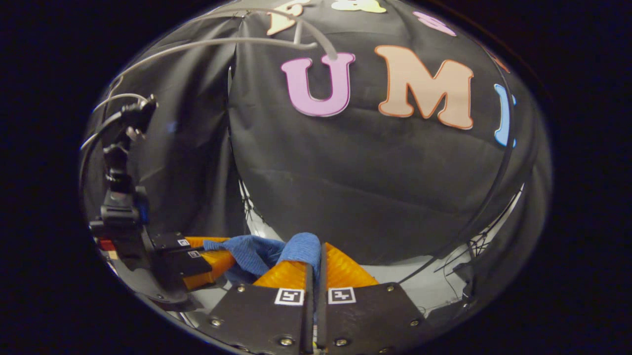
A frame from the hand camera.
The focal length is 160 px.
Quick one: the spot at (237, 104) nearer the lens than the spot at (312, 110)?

Nope

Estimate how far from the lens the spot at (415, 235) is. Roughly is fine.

Estimated at 59 cm.

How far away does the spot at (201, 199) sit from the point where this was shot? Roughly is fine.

62 cm, roughly.

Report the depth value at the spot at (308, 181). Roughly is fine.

Approximately 65 cm.

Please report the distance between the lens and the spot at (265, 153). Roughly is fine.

The depth is 67 cm.

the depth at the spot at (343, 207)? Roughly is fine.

About 65 cm from the camera.

